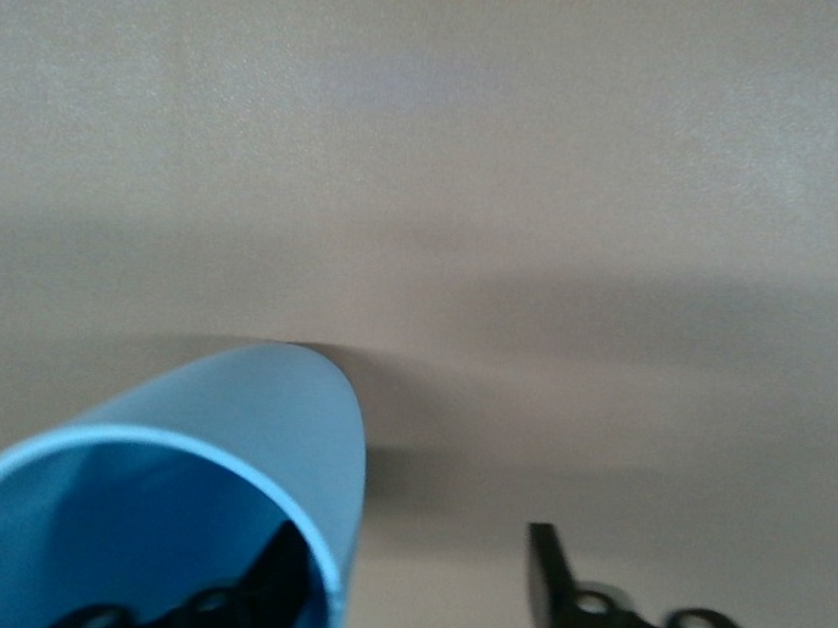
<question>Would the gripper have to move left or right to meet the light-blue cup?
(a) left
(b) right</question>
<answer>a</answer>
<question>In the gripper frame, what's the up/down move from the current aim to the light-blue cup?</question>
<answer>Up 1.3 cm</answer>
